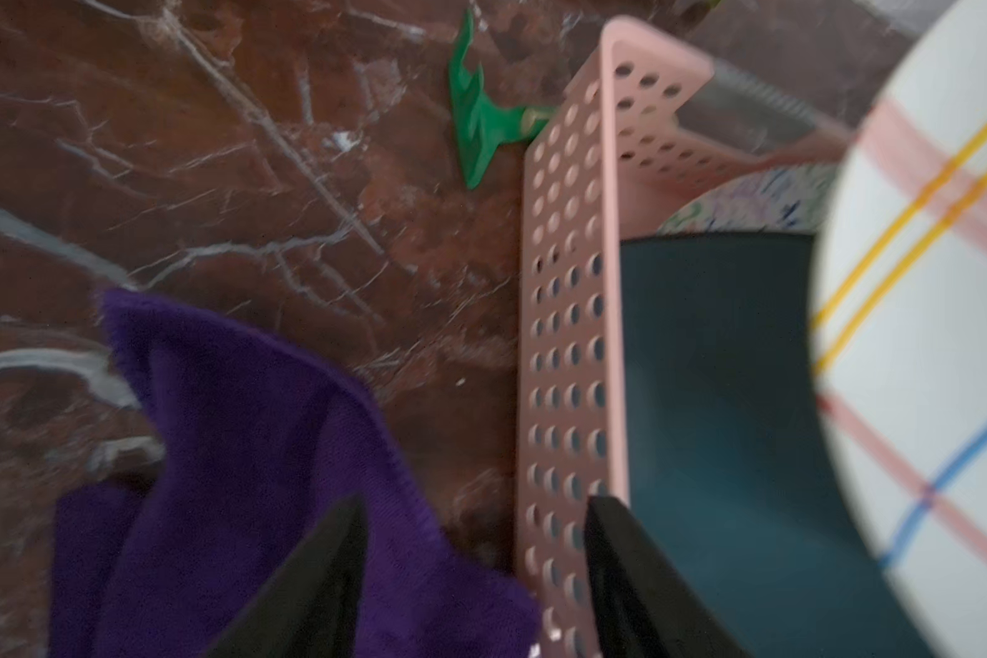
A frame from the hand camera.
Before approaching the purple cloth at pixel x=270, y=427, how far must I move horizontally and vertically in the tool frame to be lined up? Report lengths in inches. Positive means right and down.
-3.0, 1.2
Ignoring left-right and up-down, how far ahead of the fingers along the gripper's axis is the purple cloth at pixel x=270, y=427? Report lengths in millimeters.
56
